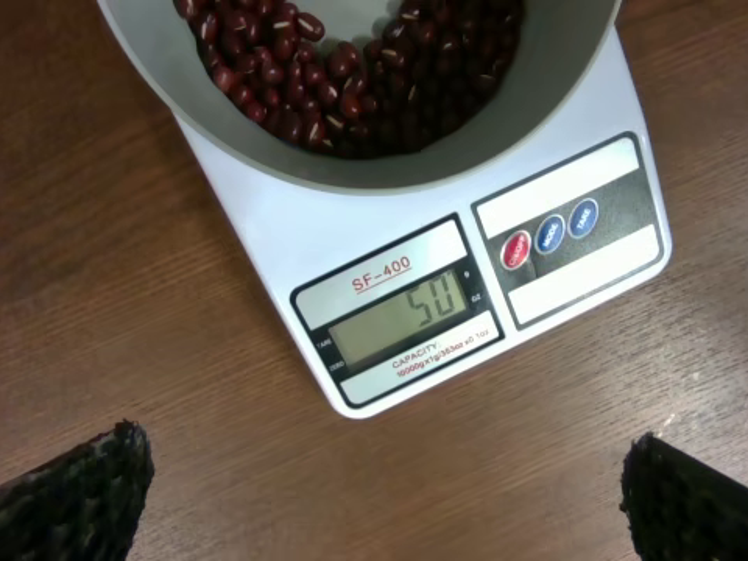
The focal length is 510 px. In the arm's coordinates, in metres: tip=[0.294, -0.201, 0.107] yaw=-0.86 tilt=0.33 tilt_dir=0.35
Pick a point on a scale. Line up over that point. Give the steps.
Scale: at (418, 279)
Spot straight below the gripper: (363, 333)
Offset right in the image ≈ 0.020 m
Offset up in the image ≈ 0.021 m
Image right, in the arm's axes = (cos(yaw), sin(yaw)) = (cos(-0.86), sin(-0.86)) = (0.652, -0.758)
Image up, in the arm's axes = (-sin(yaw), cos(yaw)) = (0.758, 0.652)
Move = offset right × image right + offset up × image up = 0.020 × (0.652, -0.758) + 0.021 × (0.758, 0.652) = (0.029, -0.001) m
Target = tip + move = (0.294, -0.201) + (0.029, -0.001) = (0.323, -0.202) m
Distance to move = √(0.029² + (-0.001)²) = 0.029 m
Lined up before the move (within 0.02 m)? 0.029 ≥ 0.02, so no
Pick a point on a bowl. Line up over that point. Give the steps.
Bowl: at (568, 24)
Spot straight below the gripper: (363, 333)
Offset right in the image ≈ 0.054 m
Offset up in the image ≈ 0.098 m
Image right, in the arm's axes = (cos(yaw), sin(yaw)) = (cos(-0.86), sin(-0.86)) = (0.652, -0.758)
Image up, in the arm's axes = (-sin(yaw), cos(yaw)) = (0.758, 0.652)
Move = offset right × image right + offset up × image up = 0.054 × (0.652, -0.758) + 0.098 × (0.758, 0.652) = (0.109, 0.023) m
Target = tip + move = (0.294, -0.201) + (0.109, 0.023) = (0.403, -0.178) m
Distance to move = √(0.109² + 0.023²) = 0.111 m
Lined up before the move (within 0.02 m)? 0.111 ≥ 0.02, so no
